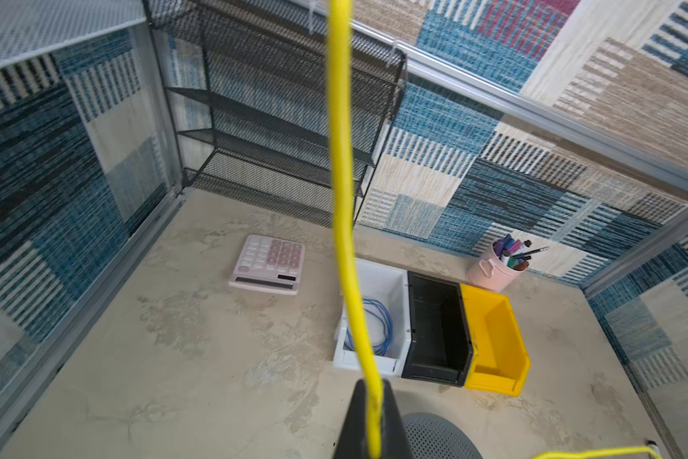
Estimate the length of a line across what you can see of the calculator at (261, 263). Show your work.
Real size ≈ 11.9 cm
Opposite edges: (238, 259), (301, 270)
Apparent size = sqrt((301 - 238)^2 + (270 - 259)^2) = 64 px
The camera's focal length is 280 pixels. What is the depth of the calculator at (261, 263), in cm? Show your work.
Depth = focal length * real size / apparent size = 280 * 11.9 / 64 = 52.1 cm
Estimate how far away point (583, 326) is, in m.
0.756
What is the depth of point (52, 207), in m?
0.385
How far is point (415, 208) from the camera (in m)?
0.718
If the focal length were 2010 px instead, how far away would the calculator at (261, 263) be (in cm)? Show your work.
Depth = focal length * real size / apparent size = 2010 * 11.9 / 64 = 373.7 cm
